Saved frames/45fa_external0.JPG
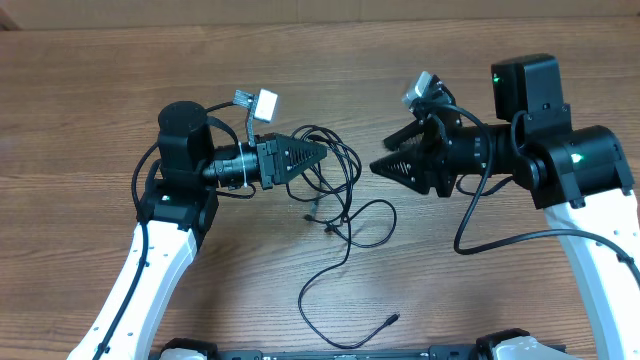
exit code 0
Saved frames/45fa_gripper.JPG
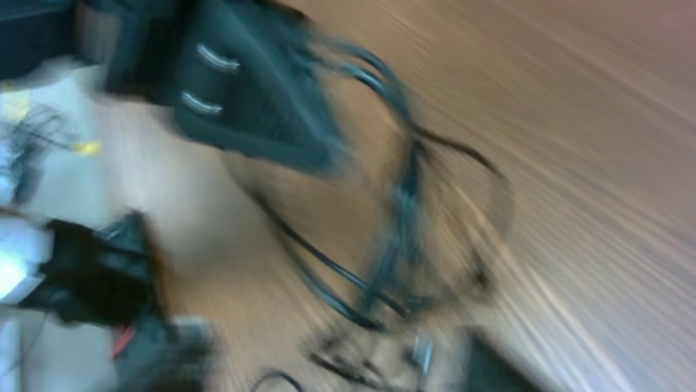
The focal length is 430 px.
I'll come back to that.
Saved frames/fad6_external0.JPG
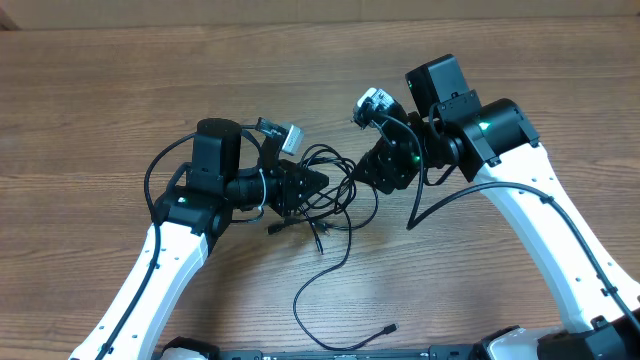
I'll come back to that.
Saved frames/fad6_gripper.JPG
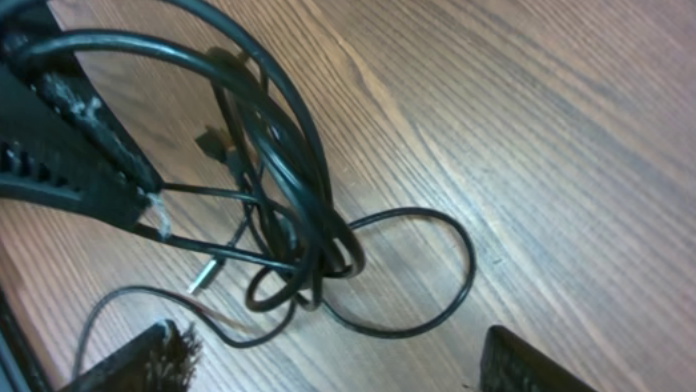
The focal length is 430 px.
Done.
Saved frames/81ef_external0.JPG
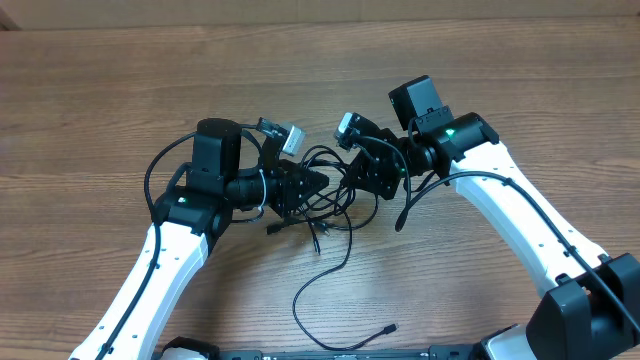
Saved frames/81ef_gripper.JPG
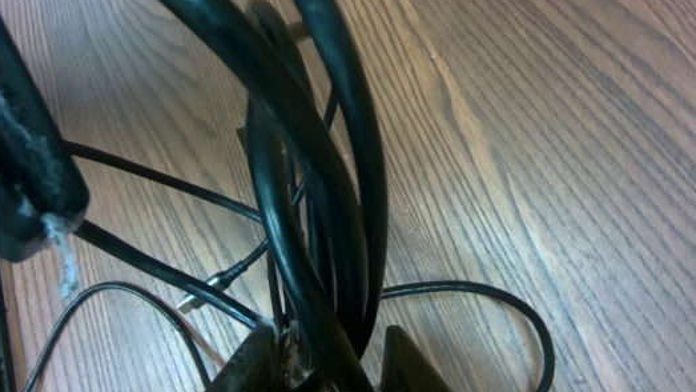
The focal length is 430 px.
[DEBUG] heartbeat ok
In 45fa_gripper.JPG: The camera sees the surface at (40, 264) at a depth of 15.1 in.
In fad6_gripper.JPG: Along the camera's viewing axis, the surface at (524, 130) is 12.4 in out.
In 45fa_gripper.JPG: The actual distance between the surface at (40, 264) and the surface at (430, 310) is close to 14.3 in.
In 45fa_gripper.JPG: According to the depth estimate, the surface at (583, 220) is 16.3 in from the camera.
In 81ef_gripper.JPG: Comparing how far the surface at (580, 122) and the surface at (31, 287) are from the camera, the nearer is the surface at (580, 122).
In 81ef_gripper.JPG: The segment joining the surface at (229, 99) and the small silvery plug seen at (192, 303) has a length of 5.8 in.
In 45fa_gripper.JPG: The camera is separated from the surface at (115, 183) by 26.7 in.
